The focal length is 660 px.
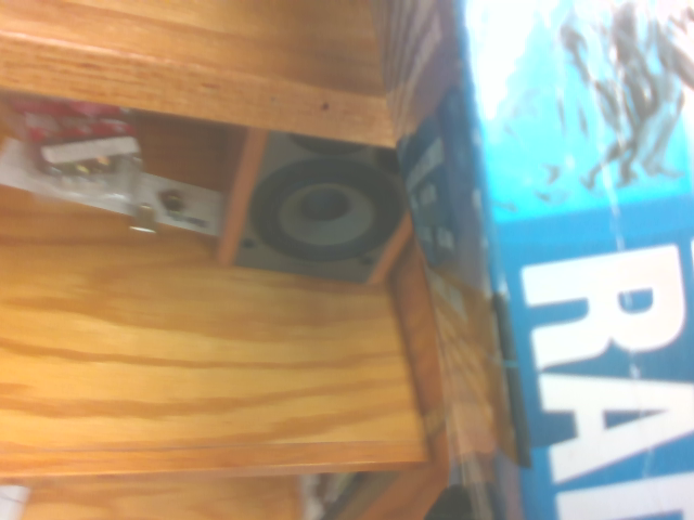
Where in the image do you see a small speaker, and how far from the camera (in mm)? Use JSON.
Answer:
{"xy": [319, 218], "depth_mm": 454}

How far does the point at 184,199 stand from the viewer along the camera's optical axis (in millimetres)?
507

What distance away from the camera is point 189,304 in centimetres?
47.7

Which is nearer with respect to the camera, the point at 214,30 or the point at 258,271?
the point at 214,30

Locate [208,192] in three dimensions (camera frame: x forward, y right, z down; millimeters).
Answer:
(515, -109, -48)

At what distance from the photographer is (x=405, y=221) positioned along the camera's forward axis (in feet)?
1.53

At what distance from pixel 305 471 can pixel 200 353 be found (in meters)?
0.11

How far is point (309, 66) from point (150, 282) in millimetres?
324

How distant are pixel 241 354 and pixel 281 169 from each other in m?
0.14

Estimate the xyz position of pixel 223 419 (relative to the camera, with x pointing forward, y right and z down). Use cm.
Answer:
(43.6, -8.2, 11.0)

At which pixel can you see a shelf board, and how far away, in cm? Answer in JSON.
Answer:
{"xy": [195, 347], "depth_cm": 46.0}

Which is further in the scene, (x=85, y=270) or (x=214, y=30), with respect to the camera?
(x=85, y=270)

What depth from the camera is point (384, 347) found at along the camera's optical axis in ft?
1.63

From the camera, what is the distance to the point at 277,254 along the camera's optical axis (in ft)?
1.59

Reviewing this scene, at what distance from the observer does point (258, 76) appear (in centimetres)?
18.7

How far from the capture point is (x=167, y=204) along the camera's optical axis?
1.650ft

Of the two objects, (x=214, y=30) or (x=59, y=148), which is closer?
(x=214, y=30)

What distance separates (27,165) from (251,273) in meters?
0.17

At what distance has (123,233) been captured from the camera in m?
0.49
